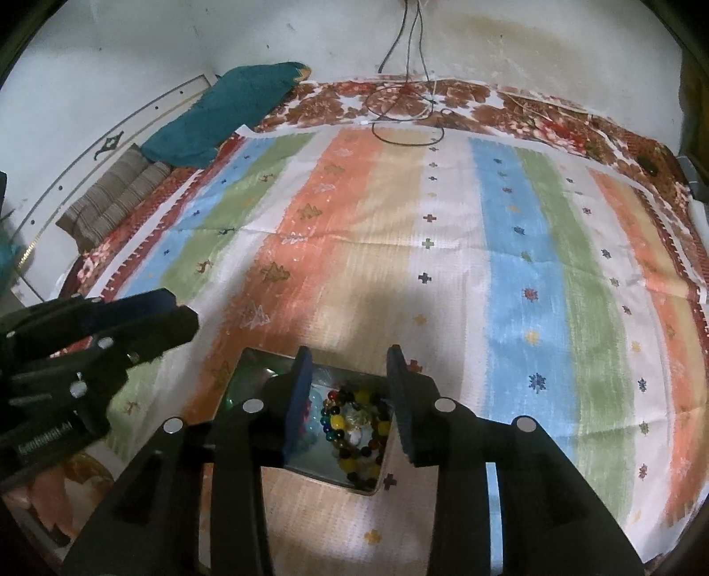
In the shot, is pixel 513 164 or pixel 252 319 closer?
pixel 252 319

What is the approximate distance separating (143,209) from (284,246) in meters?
0.516

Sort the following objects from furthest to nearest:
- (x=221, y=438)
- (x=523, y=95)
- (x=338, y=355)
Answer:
(x=523, y=95), (x=338, y=355), (x=221, y=438)

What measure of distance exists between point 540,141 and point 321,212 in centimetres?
64.0

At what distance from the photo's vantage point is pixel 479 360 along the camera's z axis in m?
0.252

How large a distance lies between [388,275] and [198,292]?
0.888ft

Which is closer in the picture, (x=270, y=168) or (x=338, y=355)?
(x=338, y=355)

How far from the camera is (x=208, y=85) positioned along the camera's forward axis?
2.735ft

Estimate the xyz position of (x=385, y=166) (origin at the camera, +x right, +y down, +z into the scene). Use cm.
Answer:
(6.1, -23.7, 48.3)

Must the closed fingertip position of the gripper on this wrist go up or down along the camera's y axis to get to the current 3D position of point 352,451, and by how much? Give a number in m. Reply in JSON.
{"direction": "down", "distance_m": 0.109}

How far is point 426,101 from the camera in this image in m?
0.661

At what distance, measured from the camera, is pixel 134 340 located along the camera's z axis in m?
0.082

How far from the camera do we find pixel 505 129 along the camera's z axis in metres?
0.566

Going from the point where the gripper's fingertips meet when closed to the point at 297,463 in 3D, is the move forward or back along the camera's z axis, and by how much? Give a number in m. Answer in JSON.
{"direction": "forward", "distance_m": 0.085}

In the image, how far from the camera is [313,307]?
1.042ft

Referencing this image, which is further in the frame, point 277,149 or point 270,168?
point 277,149

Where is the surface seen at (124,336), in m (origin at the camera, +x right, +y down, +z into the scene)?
(-0.091, 0.018, 0.079)

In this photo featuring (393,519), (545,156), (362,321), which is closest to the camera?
(393,519)

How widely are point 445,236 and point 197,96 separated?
1195 mm

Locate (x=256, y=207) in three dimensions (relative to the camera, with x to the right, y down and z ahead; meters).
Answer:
(-0.176, -0.150, 0.454)

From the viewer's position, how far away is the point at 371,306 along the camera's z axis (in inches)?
12.22

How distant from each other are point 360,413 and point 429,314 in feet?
0.430

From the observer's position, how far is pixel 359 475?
201 millimetres

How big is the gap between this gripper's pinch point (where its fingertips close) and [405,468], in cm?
14.8

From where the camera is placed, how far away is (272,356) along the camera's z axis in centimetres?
22.0

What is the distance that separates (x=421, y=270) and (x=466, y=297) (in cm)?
6.6

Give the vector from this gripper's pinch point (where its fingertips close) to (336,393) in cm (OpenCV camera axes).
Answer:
(-1.7, 6.3, 12.0)
